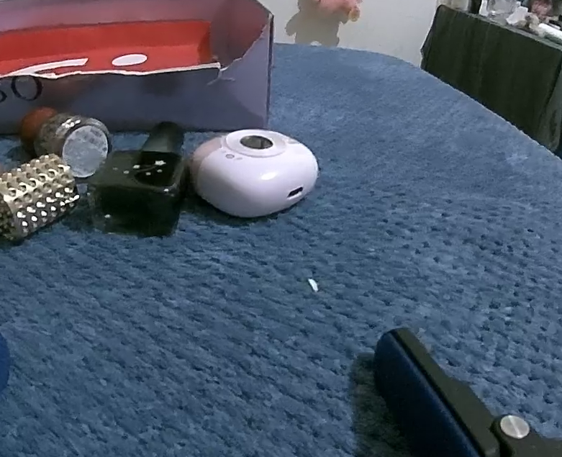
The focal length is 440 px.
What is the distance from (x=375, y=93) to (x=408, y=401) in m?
0.305

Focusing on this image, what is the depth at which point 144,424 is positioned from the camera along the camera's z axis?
0.094 metres

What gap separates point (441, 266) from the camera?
0.158 meters

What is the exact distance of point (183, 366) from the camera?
0.110 meters

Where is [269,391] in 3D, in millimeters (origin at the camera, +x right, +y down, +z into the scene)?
(-2, 41, 107)

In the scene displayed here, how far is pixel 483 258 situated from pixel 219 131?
15.7 centimetres

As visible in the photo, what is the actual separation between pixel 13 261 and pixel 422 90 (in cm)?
36.8

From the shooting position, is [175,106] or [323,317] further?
[175,106]

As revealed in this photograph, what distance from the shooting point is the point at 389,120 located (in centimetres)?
29.5

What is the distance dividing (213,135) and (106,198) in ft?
0.331

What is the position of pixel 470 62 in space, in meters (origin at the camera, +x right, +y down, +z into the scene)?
(0.630, -0.509, 1.252)

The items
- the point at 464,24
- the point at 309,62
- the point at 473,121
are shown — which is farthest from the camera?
the point at 464,24

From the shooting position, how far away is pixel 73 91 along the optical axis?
204mm

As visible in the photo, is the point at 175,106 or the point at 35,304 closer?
the point at 35,304

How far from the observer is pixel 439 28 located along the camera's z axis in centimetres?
139.5

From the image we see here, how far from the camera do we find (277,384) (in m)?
0.109

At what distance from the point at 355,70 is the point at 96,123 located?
312 mm

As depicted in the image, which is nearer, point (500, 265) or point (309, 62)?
point (500, 265)

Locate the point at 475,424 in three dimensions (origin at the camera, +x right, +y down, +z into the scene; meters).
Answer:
(0.040, 0.038, 0.075)

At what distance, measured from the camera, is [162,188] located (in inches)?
5.84

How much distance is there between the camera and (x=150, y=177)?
0.153m

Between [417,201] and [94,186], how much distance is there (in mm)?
140

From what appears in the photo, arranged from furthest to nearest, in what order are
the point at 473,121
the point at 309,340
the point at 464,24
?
1. the point at 464,24
2. the point at 473,121
3. the point at 309,340
